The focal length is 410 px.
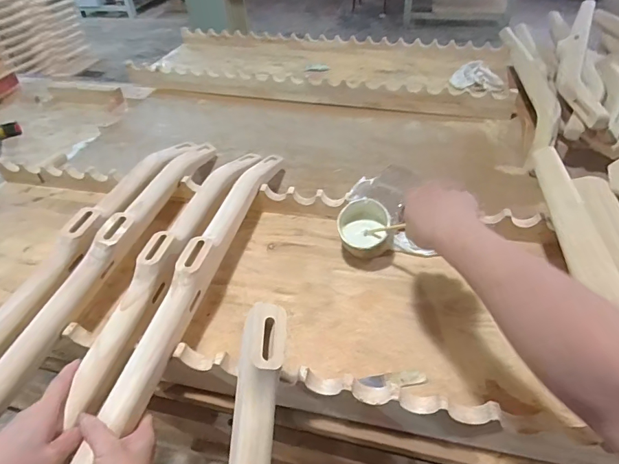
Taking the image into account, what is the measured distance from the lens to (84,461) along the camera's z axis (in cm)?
37.5

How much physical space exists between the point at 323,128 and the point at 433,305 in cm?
60.1

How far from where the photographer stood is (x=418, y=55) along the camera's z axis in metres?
1.24

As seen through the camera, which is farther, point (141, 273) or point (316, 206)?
point (316, 206)

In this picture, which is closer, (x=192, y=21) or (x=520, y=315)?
(x=520, y=315)

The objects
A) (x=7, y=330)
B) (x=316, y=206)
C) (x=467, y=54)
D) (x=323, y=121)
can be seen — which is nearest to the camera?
(x=7, y=330)

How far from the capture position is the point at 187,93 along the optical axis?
113.8 centimetres

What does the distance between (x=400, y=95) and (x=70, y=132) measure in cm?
105.8

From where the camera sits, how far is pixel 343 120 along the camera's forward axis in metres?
1.06

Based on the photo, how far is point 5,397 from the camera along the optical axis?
45.1cm

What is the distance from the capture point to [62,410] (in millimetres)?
405

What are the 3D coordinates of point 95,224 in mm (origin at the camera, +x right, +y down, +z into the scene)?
(-314, -12, 601)

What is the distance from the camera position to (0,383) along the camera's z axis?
448mm

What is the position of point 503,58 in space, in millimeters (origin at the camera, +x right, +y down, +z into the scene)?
(544, -488, 1165)

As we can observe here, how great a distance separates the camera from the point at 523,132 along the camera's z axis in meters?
0.94

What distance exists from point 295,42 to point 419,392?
1.14m

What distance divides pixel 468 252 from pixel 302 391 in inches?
9.30

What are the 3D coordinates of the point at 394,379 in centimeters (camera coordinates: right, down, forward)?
(10.3, 17.7, 49.9)

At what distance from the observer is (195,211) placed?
0.64 m

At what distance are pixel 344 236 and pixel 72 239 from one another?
1.273 ft

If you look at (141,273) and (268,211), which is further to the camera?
(268,211)

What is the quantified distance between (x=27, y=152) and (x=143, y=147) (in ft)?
1.97

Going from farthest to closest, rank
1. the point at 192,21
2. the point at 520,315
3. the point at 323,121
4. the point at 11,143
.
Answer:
the point at 192,21
the point at 11,143
the point at 323,121
the point at 520,315
